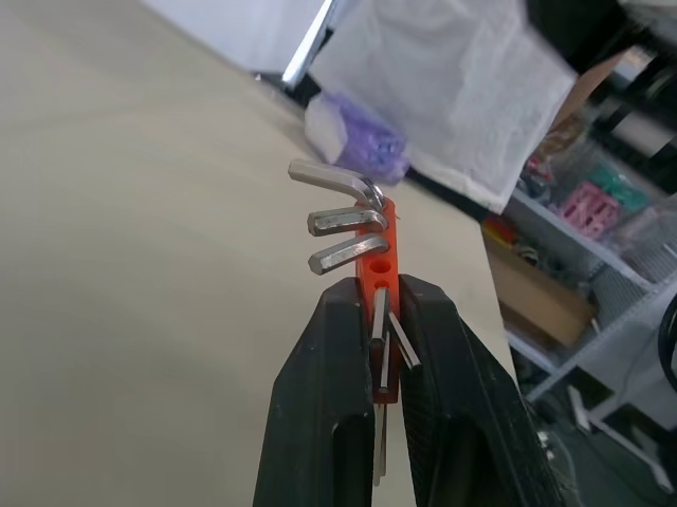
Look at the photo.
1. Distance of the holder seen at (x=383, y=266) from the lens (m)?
0.091 meters
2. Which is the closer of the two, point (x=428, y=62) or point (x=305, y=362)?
point (x=305, y=362)
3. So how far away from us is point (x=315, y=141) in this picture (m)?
0.525 meters
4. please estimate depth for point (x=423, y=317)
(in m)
0.076 meters
